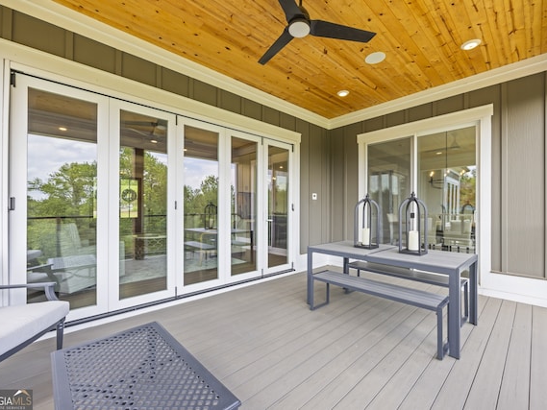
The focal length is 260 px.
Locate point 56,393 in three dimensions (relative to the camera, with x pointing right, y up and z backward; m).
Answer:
(-0.88, -0.77, -1.07)

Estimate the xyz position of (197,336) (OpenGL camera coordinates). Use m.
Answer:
(-0.70, -1.22, -2.40)

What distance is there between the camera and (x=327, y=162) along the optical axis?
17.8 feet

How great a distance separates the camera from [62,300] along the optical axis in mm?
2575

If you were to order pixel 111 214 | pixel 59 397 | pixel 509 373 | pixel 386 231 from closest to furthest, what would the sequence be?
pixel 59 397 → pixel 509 373 → pixel 111 214 → pixel 386 231

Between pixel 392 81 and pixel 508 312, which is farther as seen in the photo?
pixel 392 81

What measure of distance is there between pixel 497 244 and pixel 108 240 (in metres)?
4.76

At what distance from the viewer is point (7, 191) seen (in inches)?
87.7

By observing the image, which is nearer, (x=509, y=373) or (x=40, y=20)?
(x=509, y=373)

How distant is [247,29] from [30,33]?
6.39 feet

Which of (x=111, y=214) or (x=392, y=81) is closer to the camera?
(x=111, y=214)

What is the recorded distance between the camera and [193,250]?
3.44 metres

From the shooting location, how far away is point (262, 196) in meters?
4.25

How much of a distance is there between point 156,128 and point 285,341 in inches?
108

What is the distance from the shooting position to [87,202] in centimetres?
265

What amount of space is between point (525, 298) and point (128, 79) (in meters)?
5.36

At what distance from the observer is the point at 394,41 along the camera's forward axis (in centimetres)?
285

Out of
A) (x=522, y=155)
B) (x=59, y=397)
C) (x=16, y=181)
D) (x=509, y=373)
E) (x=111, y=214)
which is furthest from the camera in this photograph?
(x=522, y=155)

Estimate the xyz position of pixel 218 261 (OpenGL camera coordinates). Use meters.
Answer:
(-0.77, -0.80, -3.66)

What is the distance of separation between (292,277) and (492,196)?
3104mm

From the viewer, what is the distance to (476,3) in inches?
90.7

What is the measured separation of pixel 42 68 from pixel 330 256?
4.94 m

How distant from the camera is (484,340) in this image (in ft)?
7.40
